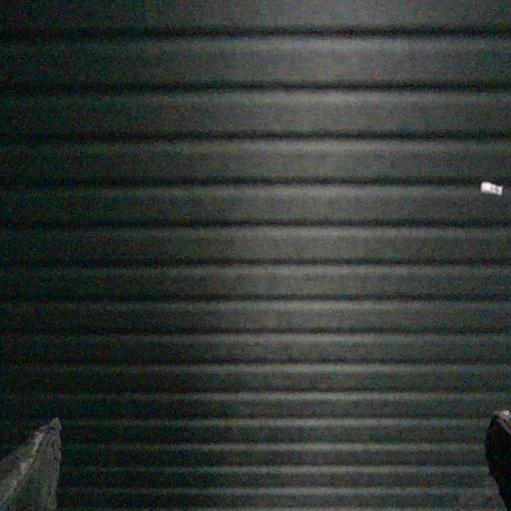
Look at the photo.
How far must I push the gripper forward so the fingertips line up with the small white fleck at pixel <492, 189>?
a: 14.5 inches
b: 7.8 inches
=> b: 7.8 inches
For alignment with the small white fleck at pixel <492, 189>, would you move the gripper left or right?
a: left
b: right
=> b: right
